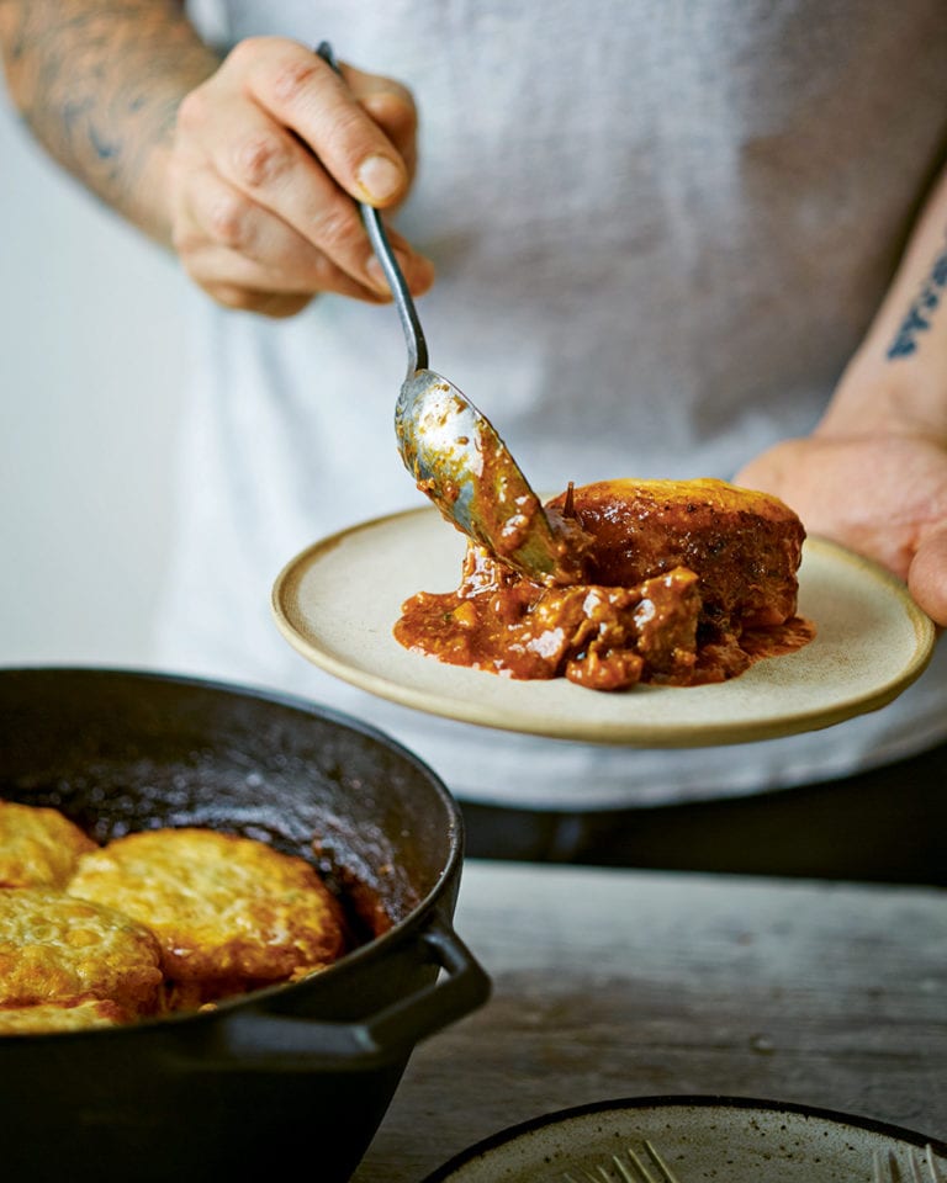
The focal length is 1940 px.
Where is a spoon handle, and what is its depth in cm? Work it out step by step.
Location: (390, 263)
Endpoints: (321, 43), (422, 369)
Apparent size = √((422 - 321)² + (369 - 43)²) = 341 px
Physical size ≈ 11.9 cm
Depth = focal length × physical size / apparent size = 1940 × 11.9 / 341 = 67.7 cm
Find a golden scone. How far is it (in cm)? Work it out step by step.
Location: (218, 906)
Endpoints: (80, 861), (342, 948)
Apparent size = √((342 - 80)² + (948 - 861)²) = 276 px
Physical size ≈ 9.2 cm
Depth = focal length × physical size / apparent size = 1940 × 9.2 / 276 = 64.7 cm
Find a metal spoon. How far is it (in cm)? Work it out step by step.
Location: (467, 449)
Endpoints: (319, 46), (541, 582)
Apparent size = √((541 - 319)² + (582 - 46)²) = 580 px
Physical size ≈ 18.2 cm
Depth = focal length × physical size / apparent size = 1940 × 18.2 / 580 = 60.9 cm
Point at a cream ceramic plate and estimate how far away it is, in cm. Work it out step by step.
Location: (736, 710)
Endpoints: (278, 616), (914, 675)
Apparent size = √((914 - 278)² + (675 - 616)²) = 639 px
Physical size ≈ 19.7 cm
Depth = focal length × physical size / apparent size = 1940 × 19.7 / 639 = 59.8 cm
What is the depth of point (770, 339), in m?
0.886
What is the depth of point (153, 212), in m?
0.884
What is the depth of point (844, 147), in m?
0.859
